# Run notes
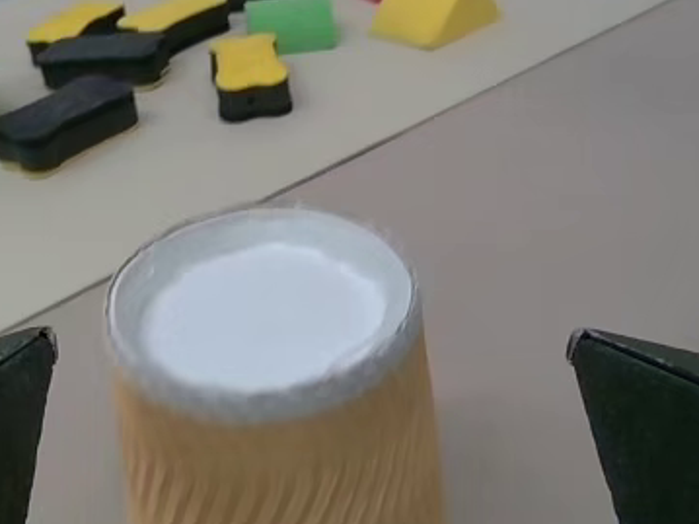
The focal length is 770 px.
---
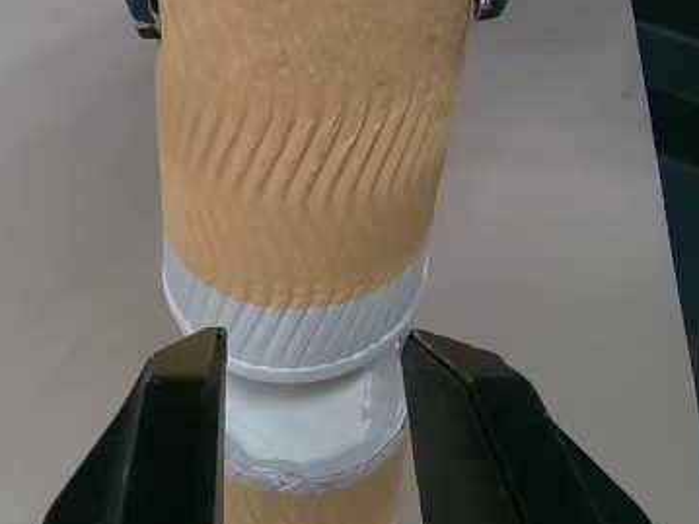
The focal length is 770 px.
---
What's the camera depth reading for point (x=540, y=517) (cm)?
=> About 7 cm.
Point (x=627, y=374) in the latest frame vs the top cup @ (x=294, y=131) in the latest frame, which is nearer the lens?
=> The top cup @ (x=294, y=131) in the latest frame.
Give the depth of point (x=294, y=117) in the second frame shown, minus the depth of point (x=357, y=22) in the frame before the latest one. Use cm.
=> -37 cm.
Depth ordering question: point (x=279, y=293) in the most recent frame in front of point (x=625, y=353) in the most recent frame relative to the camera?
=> Yes.
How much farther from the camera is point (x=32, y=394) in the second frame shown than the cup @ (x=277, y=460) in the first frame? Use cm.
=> 12 cm.
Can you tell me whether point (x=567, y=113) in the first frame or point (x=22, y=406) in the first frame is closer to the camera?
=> Point (x=22, y=406) in the first frame.
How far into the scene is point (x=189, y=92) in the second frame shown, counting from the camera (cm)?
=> About 11 cm.
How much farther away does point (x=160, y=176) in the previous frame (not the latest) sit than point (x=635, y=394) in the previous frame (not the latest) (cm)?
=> About 24 cm.
